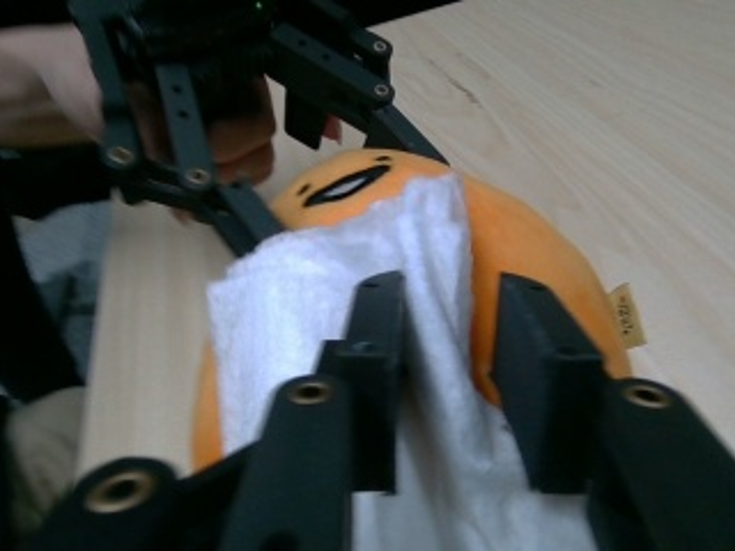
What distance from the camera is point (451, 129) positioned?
1.103ft

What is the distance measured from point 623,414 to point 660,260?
19.5 cm

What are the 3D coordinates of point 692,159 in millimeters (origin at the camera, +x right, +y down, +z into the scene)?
(182, -65, 266)

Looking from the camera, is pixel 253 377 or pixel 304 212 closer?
pixel 253 377

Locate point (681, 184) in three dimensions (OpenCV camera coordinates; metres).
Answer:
(0.167, -0.048, 0.255)

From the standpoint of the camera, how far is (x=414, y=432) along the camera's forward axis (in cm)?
8.4

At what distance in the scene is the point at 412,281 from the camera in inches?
3.69

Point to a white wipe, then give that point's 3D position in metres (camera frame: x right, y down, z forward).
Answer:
(419, 343), at (0.009, 0.012, 0.087)

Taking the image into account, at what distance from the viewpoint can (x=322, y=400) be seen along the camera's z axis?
0.063m

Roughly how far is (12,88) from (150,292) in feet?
0.374

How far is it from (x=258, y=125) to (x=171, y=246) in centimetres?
12.1

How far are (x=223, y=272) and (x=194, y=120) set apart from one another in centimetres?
12.8

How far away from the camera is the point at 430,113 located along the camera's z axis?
35.6cm

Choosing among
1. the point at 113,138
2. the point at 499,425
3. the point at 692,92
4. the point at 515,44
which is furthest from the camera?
the point at 515,44

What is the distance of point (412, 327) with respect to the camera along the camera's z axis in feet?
0.291

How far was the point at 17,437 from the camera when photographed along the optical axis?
32.5cm

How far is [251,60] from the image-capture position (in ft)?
0.608

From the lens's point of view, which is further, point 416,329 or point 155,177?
point 155,177
